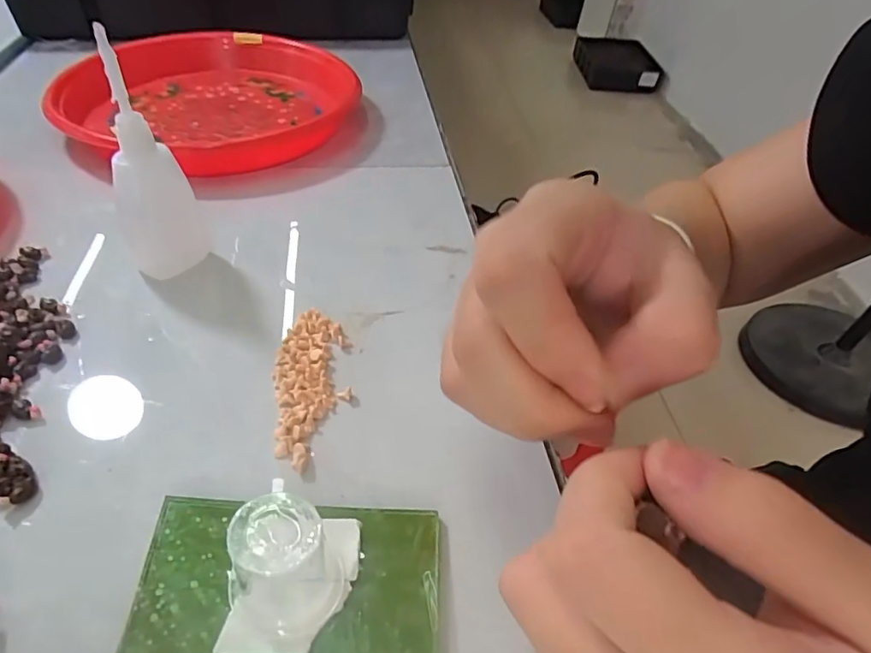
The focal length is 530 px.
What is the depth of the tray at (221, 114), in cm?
44.3
